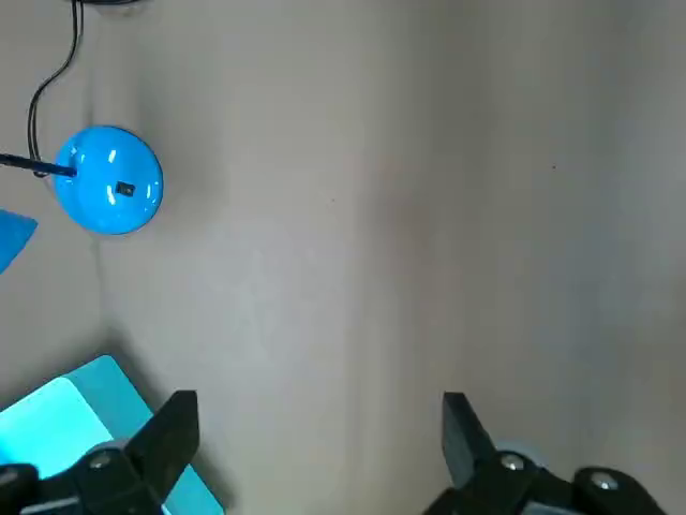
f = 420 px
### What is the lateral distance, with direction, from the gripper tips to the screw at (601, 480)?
Right: 2.5 in.

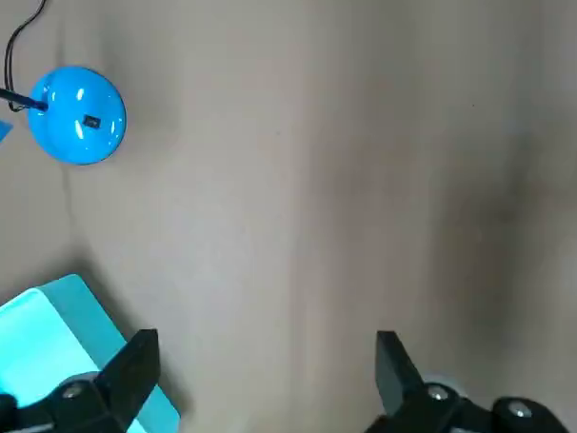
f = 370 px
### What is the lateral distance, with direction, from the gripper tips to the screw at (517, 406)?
Right: 2.6 in.

